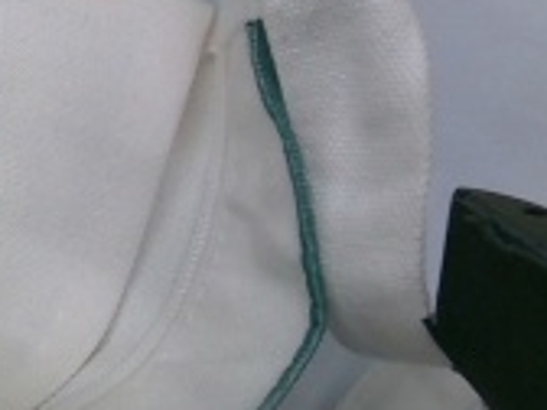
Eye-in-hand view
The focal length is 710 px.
Query: How far from the camera would you say the point at [476, 86] is?
Result: The distance from the camera to the point at [476, 86] is 24.7 centimetres.
Query: Depth comparison between the point at [115, 99] and the point at [441, 60]: which is farther?
Result: Of the two, the point at [115, 99] and the point at [441, 60], the farther is the point at [441, 60].
Query: how far is the point at [304, 200] from the point at [441, 60] in real life
Result: The direct distance between the point at [441, 60] and the point at [304, 200] works out to 15.1 centimetres.
